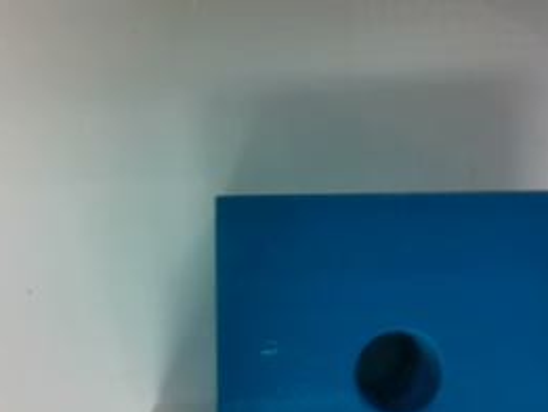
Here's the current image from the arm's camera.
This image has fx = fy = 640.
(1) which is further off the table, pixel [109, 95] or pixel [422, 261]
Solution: Pixel [422, 261]
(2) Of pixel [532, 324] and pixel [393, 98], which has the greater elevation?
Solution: Pixel [532, 324]
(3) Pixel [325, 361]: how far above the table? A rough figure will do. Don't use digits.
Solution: Three centimetres
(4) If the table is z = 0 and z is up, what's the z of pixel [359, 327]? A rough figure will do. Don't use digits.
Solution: Three centimetres
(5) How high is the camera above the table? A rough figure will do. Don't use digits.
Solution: Fifteen centimetres
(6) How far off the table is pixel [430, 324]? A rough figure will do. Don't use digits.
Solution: Three centimetres
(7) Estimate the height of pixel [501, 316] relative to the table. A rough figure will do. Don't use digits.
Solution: Three centimetres
